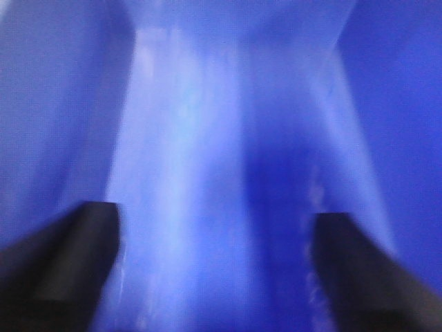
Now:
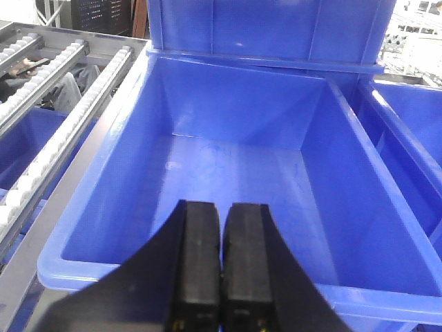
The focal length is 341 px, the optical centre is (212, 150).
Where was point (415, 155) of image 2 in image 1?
out of view
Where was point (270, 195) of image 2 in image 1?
[292, 133]
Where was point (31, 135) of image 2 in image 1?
out of view
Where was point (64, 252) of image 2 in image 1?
out of view
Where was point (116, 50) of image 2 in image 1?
out of view
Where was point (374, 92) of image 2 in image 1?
out of view
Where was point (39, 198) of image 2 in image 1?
out of view
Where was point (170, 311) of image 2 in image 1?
on the gripper
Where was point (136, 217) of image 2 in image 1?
[75, 198]
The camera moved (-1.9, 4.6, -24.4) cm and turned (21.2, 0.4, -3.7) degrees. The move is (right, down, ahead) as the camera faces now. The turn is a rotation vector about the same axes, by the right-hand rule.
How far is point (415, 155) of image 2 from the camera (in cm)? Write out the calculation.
In image 1: out of view, so can't triangulate
Estimated depth ~ 46.8 cm
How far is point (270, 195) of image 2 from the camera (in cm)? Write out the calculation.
In image 1: (292, 133)
Lens distortion: small
Corrected for the turn = (292, 133) rotated by (-21.2, -0.4, 3.7) degrees = (291, 269)
Disparity in y = 269 - 195 = 74 px
Pixels from centre = 269 - 150 = 119 px
Depth = (focal length * move down - pixels from centre * move ahead) / disparity = (341 * 4.6 - 119 * (-24.4)) / 74 = (1568.6 - (-2903.6)) / 74 = 4472.2 / 74 = 60.4 cm
